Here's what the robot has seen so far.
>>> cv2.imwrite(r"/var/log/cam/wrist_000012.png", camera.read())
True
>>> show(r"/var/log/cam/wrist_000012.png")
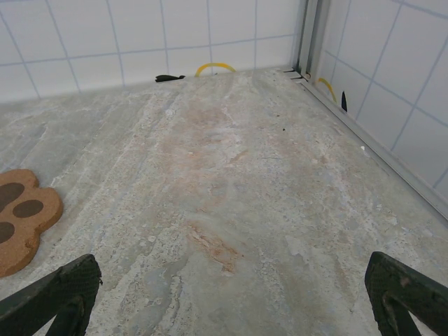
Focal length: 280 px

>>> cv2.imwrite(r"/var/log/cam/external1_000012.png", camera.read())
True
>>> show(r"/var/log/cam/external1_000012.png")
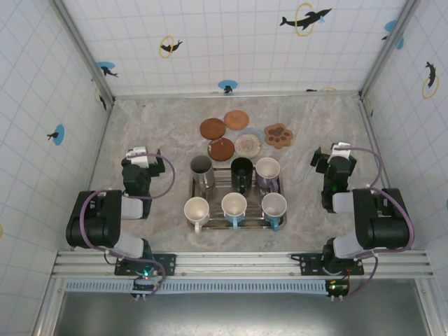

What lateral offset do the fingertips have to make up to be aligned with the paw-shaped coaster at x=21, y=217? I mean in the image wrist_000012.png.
left by 17.4 centimetres
